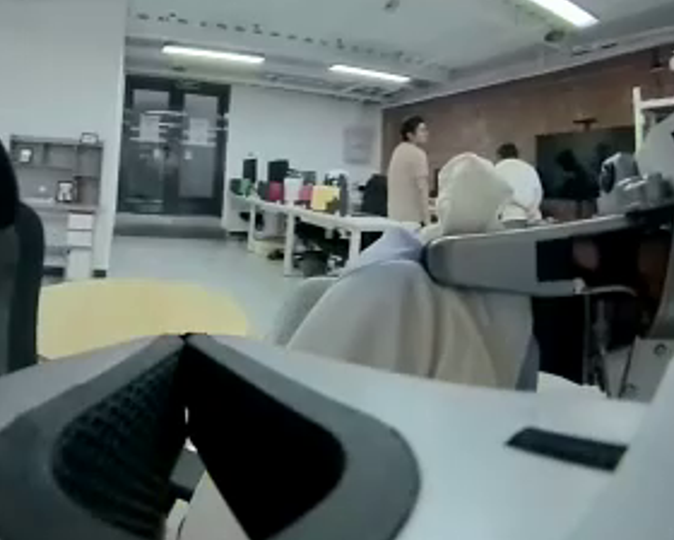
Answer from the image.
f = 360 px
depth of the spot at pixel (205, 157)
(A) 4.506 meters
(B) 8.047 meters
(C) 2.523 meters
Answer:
(A) 4.506 meters
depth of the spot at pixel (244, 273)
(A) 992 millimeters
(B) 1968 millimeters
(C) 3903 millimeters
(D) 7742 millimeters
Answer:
(C) 3903 millimeters
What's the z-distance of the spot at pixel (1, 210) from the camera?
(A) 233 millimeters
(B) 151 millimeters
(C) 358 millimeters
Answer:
(C) 358 millimeters
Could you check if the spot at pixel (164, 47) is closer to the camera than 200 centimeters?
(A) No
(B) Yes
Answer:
(A) No
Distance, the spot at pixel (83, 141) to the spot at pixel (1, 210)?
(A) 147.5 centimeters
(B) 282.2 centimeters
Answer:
(B) 282.2 centimeters
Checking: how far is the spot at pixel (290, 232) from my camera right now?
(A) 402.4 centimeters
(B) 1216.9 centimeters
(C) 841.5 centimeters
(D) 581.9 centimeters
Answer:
(A) 402.4 centimeters
